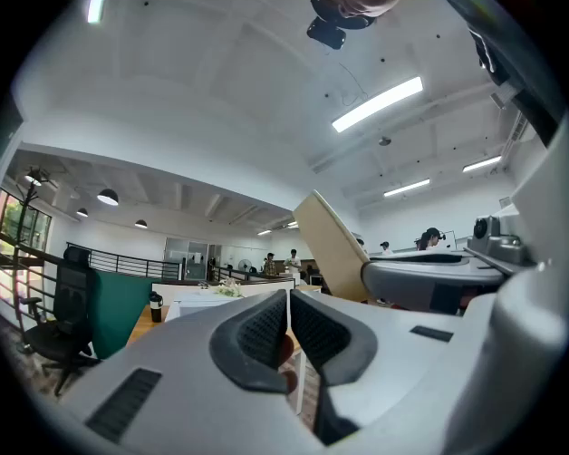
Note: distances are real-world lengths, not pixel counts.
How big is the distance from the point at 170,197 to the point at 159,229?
4.561ft

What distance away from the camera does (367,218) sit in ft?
14.157

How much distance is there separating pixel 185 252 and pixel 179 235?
721mm

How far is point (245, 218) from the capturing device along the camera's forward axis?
5173 millimetres

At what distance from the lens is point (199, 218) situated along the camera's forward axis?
200.69 inches

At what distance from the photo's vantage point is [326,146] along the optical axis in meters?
2.442

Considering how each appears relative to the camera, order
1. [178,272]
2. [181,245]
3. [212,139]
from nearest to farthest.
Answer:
[212,139] < [178,272] < [181,245]

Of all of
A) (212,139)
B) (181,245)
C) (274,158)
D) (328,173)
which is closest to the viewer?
(212,139)

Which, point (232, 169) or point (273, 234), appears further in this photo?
point (273, 234)

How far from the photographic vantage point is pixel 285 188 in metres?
2.279

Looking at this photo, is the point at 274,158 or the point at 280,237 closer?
the point at 274,158

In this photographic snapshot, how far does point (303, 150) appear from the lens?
2.599 meters

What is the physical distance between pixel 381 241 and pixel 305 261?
121.33 inches

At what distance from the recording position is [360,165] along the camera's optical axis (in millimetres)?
2870

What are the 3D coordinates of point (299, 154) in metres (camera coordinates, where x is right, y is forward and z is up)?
(0.321, 2.705, 1.567)

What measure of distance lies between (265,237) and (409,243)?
16.544 feet

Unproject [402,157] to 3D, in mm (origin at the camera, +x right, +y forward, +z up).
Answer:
(2741, 2353, 1612)

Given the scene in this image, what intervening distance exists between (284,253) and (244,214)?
2162 mm

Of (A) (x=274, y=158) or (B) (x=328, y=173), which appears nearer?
(A) (x=274, y=158)

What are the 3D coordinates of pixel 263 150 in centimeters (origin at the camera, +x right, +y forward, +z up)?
(-35.8, 208.5, 129.9)

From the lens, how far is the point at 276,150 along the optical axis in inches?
90.18

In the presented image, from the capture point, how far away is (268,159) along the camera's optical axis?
212.9 cm

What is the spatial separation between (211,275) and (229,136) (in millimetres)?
5165
